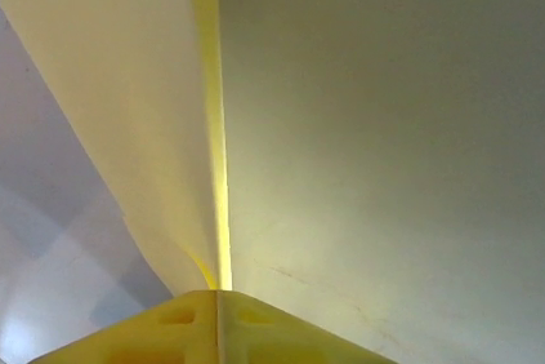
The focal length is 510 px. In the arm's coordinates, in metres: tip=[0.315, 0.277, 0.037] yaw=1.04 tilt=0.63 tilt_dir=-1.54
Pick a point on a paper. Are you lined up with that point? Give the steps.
Paper: pixel (98, 18)
Going straight down, the gripper lands at: (276, 223)
Gap right in the picture ≈ -0.040 m
Gap up in the picture ≈ 0.038 m
Picture right, in the arm's axes = (cos(yaw), sin(yaw)) = (cos(1.04), sin(1.04)) = (0.506, 0.862)
Picture up, in the arm's axes = (-sin(yaw), cos(yaw)) = (-0.862, 0.506)
Move = gap right * picture right + gap up * picture up = -0.040 * (0.506, 0.862) + 0.038 * (-0.862, 0.506) = (-0.053, -0.015) m
New position = tip + move = (0.315, 0.277) + (-0.053, -0.015) = (0.262, 0.262) m
Length of the move = sqrt((-0.053)^2 + (-0.015)^2) = 0.055 m
Lined up (within 0.02 m)? 0.055 >= 0.02, so no
